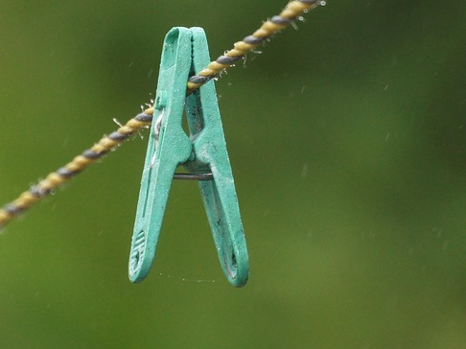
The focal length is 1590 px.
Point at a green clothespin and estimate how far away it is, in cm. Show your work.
Position in the image: (190, 157)
Edges: (180, 28), (231, 283)
Span in the image = sqrt((231 - 180)^2 + (283 - 28)^2) = 260 px
Actual span ≈ 7.5 cm
Depth = focal length * actual span / span in the image = 1590 * 7.5 / 260 = 45.9 cm
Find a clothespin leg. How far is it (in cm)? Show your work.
Position in the image: (161, 151)
Edges: (139, 280), (183, 28)
Span in the image = sqrt((183 - 139)^2 + (280 - 28)^2) = 256 px
Actual span ≈ 7.2 cm
Depth = focal length * actual span / span in the image = 1590 * 7.2 / 256 = 44.7 cm
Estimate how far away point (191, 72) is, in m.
0.46
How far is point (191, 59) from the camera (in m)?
0.46
